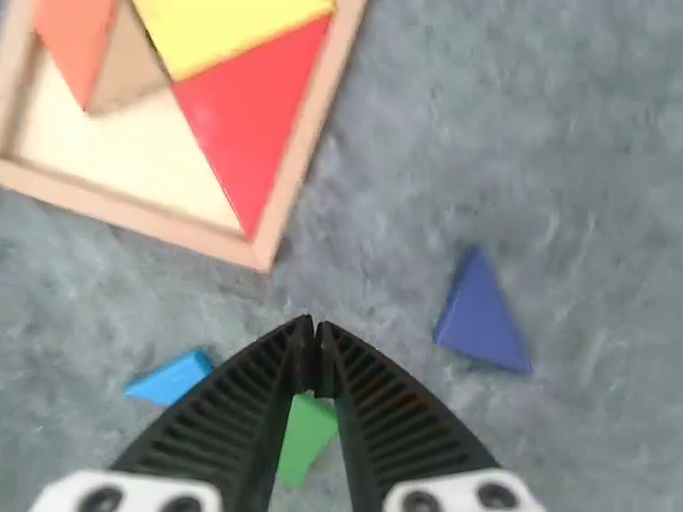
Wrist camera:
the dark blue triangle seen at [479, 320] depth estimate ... 21.1 cm
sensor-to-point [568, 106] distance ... 20.6 cm
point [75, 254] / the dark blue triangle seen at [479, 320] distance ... 17.4 cm
